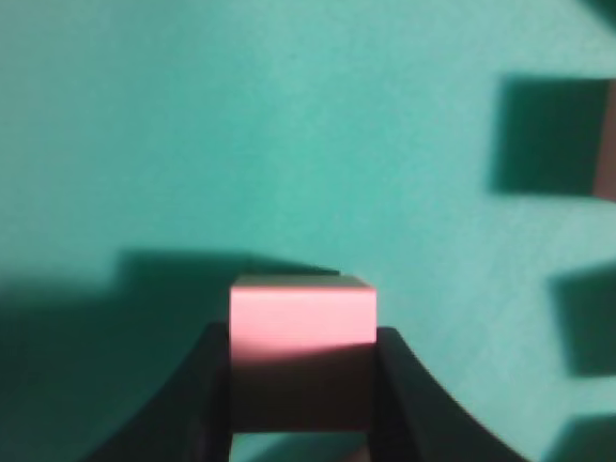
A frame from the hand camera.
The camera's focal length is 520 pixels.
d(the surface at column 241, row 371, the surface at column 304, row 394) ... 14 millimetres
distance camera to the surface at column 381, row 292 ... 146 millimetres
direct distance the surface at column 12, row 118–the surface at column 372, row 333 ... 109 millimetres
